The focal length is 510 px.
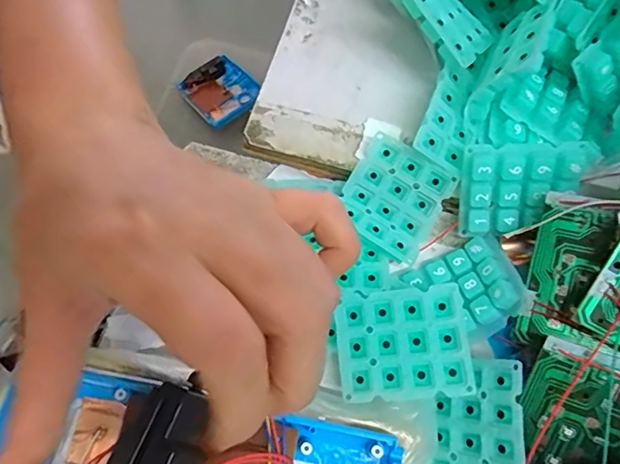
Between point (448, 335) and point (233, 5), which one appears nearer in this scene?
point (448, 335)

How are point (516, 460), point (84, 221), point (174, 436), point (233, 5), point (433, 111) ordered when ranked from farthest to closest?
point (233, 5)
point (433, 111)
point (516, 460)
point (174, 436)
point (84, 221)

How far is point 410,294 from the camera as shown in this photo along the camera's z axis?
0.243 metres

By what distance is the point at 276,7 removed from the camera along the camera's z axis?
2.900 ft

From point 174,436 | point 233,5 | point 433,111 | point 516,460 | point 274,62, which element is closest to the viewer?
point 174,436

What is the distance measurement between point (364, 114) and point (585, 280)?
0.474ft

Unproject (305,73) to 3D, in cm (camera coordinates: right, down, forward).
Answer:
(-0.3, -9.6, 30.5)

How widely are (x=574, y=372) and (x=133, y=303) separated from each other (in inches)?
7.02

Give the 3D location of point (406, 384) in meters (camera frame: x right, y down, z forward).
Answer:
(0.044, 0.070, 0.233)

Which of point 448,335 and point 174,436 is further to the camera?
point 448,335

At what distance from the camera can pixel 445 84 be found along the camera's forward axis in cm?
26.6

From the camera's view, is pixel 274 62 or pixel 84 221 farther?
pixel 274 62

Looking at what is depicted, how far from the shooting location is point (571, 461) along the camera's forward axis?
21.9 cm

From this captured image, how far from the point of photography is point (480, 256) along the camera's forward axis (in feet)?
0.853

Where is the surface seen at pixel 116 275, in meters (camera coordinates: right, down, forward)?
(-0.056, 0.013, 0.145)

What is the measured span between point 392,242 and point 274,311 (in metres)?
0.123

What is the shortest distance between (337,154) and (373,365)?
0.382 ft

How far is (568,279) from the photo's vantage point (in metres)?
0.235

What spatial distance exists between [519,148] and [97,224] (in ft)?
0.653

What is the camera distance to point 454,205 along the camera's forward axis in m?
0.284

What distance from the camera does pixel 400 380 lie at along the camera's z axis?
9.20 inches

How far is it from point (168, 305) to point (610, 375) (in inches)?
7.10

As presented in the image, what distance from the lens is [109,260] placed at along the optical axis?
14.6 centimetres
